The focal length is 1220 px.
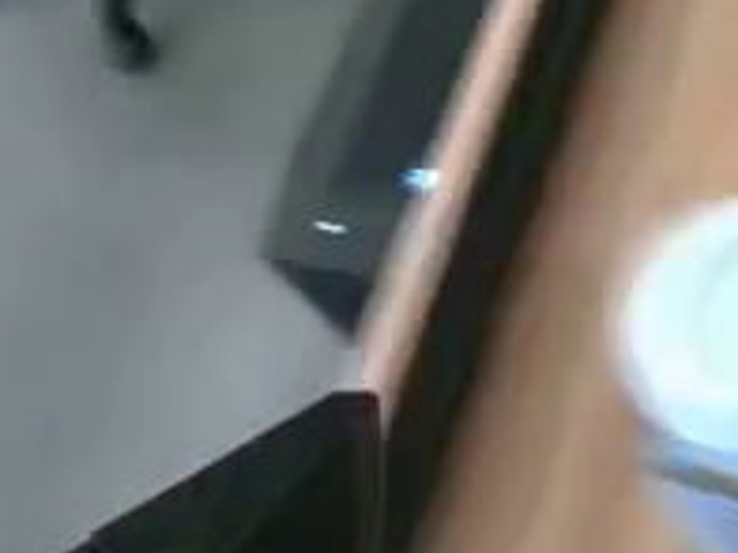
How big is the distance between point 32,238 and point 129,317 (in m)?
0.201

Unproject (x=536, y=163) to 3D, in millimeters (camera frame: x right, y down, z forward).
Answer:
(54, -36, 386)

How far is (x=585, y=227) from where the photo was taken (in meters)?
0.376

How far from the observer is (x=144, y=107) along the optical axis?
5.249ft

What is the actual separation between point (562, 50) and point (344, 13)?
3.867 feet

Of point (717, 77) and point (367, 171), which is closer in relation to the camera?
point (717, 77)

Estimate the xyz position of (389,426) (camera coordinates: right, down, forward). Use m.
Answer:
(0.007, 0.043, 0.355)

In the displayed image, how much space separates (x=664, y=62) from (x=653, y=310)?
0.727ft

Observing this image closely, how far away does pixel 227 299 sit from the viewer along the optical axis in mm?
1419

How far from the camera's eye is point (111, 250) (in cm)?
152.1

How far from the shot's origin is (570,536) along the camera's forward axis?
335mm

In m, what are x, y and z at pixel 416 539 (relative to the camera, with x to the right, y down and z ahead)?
(0.015, 0.075, 0.352)

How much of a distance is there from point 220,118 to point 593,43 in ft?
3.851

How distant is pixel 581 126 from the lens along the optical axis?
0.393 metres

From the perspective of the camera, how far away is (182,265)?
57.76 inches

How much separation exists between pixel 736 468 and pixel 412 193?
0.576m

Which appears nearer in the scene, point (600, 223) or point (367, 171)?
point (600, 223)

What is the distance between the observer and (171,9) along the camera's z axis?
1663 millimetres

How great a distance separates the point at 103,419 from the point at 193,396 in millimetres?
112

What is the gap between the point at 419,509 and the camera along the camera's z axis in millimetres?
354
